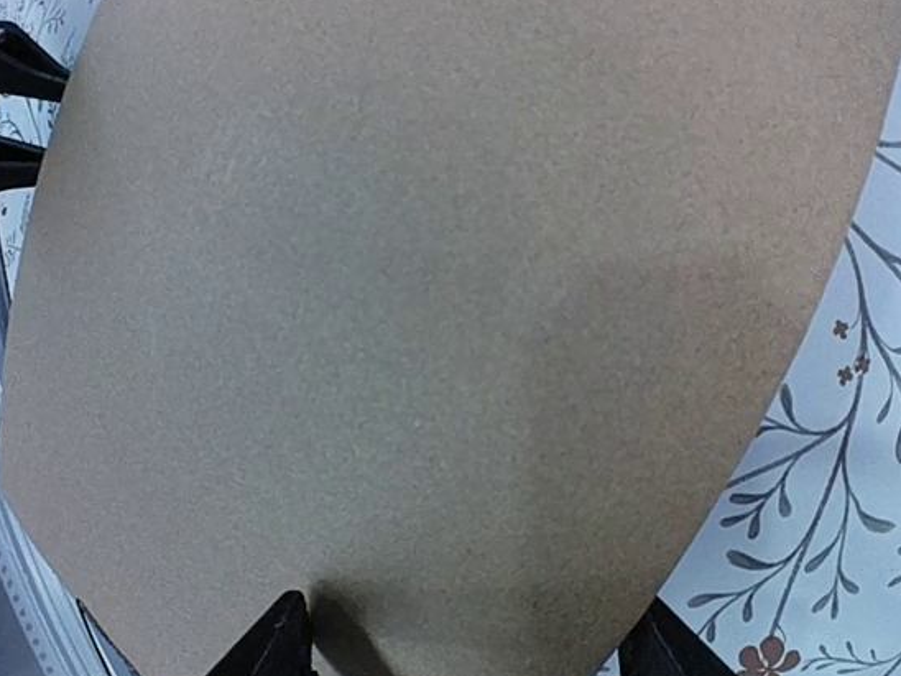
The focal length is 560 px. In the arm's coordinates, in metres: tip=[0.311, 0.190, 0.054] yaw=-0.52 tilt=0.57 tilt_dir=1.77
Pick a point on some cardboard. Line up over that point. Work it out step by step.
Cardboard: pixel (431, 245)
Where the gripper would land: (464, 618)
Error right in the image: about 0.001 m
Error up in the image: about 0.065 m
Image right, in the arm's axes = (cos(yaw), sin(yaw)) = (cos(-0.52), sin(-0.52)) = (0.868, -0.497)
Image up, in the arm's axes = (-sin(yaw), cos(yaw)) = (0.497, 0.868)
Move = error right * image right + error up * image up = 0.001 * (0.868, -0.497) + 0.065 * (0.497, 0.868) = (0.033, 0.056) m
Goal = tip + move = (0.311, 0.190) + (0.033, 0.056) = (0.344, 0.246) m
Distance to move = sqrt(0.033^2 + 0.056^2) = 0.065 m
Lined up to begin with (within 0.02 m)? 0.065 >= 0.02, so no
